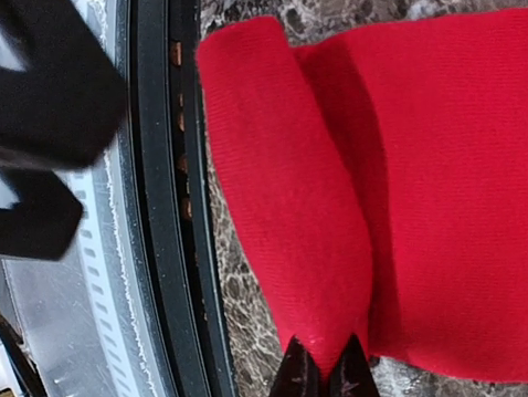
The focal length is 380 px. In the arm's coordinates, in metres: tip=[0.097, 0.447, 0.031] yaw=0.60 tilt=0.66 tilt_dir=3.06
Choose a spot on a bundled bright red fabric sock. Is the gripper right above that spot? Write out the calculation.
Bundled bright red fabric sock: at (500, 150)
Where the gripper would land: (351, 334)
Gap right in the image: about 0.031 m
Gap up in the image: about 0.045 m
Image right, in the arm's axes = (cos(yaw), sin(yaw)) = (cos(0.60), sin(0.60)) = (0.825, 0.565)
Image up, in the arm's axes = (-sin(yaw), cos(yaw)) = (-0.565, 0.825)
Move = gap right * image right + gap up * image up = 0.031 * (0.825, 0.565) + 0.045 * (-0.565, 0.825) = (0.000, 0.055) m
New position = tip + move = (0.097, 0.447) + (0.000, 0.055) = (0.097, 0.502) m
Distance to move = sqrt(0.000^2 + 0.055^2) = 0.055 m
Lined up (within 0.02 m)? 0.055 >= 0.02, so no
